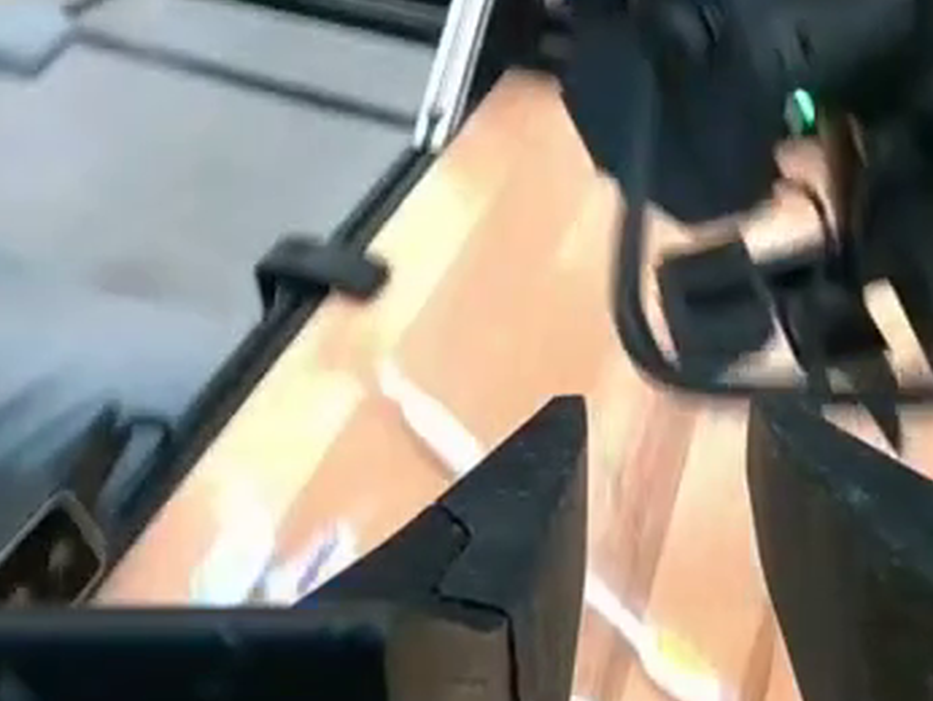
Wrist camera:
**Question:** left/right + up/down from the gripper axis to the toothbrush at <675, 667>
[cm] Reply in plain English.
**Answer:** The in-plane displacement from the gripper axis to the toothbrush at <675, 667> amounts to 2.2cm right and 17.4cm down.

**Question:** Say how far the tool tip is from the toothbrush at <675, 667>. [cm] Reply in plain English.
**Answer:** The straight-line distance between the gripper tips and the toothbrush at <675, 667> is 22.1cm.

